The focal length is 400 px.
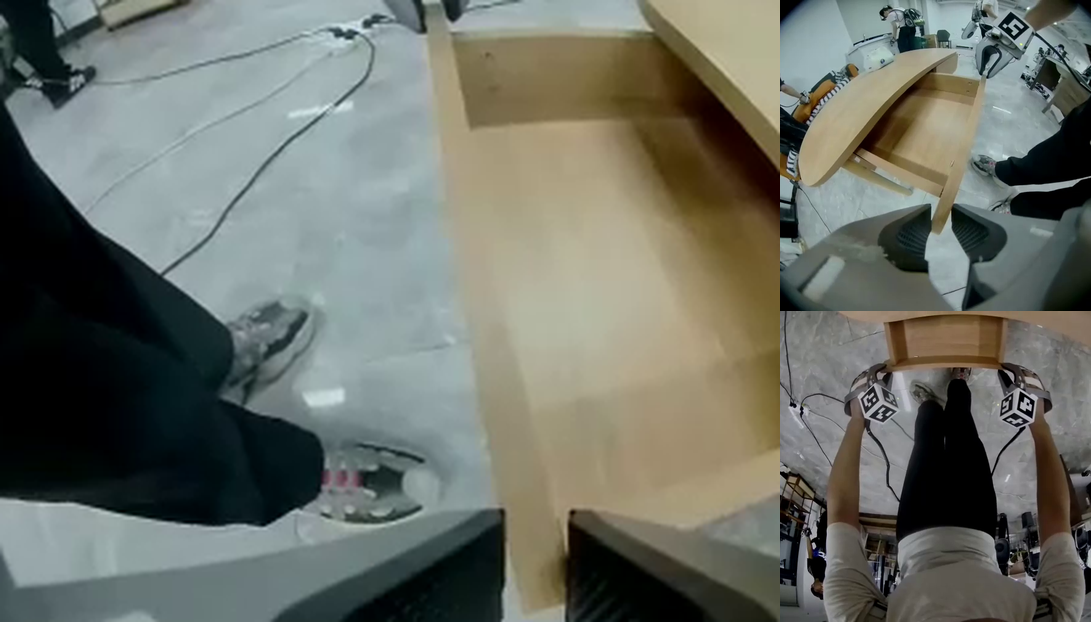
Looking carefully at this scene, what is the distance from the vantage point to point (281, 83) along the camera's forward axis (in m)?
1.132

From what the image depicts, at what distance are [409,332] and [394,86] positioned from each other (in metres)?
0.708

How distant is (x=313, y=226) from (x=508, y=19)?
40.78 inches

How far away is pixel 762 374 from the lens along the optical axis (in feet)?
0.460

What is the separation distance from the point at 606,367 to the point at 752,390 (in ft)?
0.257

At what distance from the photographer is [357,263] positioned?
2.355ft

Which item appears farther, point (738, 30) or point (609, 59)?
point (609, 59)

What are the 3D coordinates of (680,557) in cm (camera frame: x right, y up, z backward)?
(5.7, -5.5, -6.1)

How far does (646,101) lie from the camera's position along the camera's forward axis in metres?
0.269

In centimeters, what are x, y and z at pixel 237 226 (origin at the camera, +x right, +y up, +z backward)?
(-31.6, 17.0, -84.9)

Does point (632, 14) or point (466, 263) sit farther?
point (632, 14)

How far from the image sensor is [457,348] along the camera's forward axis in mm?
591

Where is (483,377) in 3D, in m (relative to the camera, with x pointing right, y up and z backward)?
(0.028, -0.020, -0.120)

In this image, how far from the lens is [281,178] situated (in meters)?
0.888

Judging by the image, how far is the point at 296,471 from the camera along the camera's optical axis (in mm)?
450

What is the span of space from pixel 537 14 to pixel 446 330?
125.6 centimetres

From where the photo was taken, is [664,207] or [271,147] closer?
[664,207]

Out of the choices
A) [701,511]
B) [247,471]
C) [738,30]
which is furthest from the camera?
[247,471]

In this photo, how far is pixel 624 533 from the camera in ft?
0.257

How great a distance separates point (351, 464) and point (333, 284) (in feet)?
1.064

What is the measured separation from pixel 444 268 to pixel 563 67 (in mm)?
417

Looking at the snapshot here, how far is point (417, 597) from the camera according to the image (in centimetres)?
7.2

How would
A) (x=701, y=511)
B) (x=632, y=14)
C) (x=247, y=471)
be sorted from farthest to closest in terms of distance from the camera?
1. (x=632, y=14)
2. (x=247, y=471)
3. (x=701, y=511)
